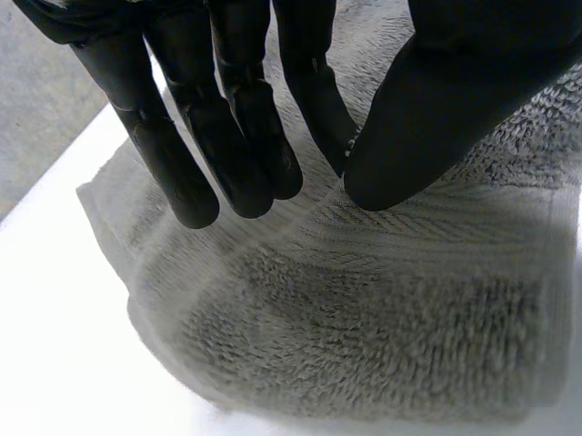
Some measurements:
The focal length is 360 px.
> depth of the spot at pixel 73,162
Tell me briefly.
Looks like 48.0 cm.
> depth of the spot at pixel 25,29
Tell me briefly.
Looks like 48.5 cm.
> depth of the spot at pixel 28,116
Tell me briefly.
Looks like 52.5 cm.
> depth of the spot at pixel 28,85
Tell me briefly.
Looks like 51.0 cm.
> depth of the spot at pixel 71,170
Tell me briefly.
Looks like 45.9 cm.
